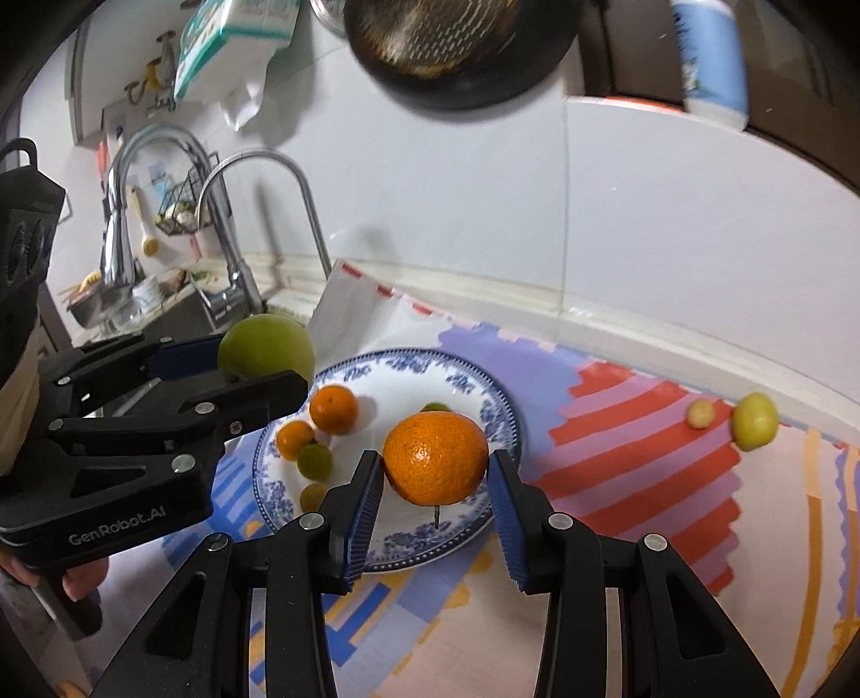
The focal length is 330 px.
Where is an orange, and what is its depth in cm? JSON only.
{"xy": [434, 454], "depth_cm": 10.8}
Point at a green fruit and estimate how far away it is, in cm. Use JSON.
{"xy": [264, 345], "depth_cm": 13.1}
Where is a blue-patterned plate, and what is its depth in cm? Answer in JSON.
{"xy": [392, 384], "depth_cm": 30.7}
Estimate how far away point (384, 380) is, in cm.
31.2
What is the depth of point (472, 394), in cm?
27.9
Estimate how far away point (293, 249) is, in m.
0.507
